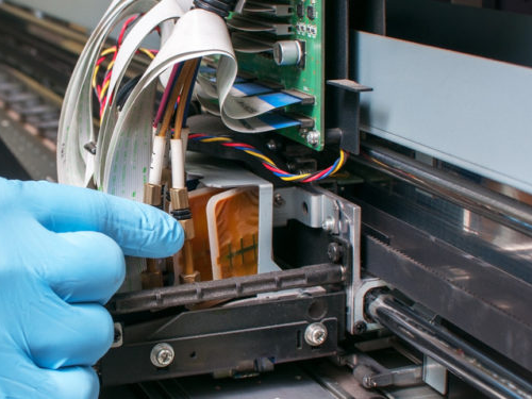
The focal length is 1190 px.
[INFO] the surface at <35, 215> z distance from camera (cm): 53.4
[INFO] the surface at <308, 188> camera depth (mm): 568
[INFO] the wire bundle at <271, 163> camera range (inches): 22.2
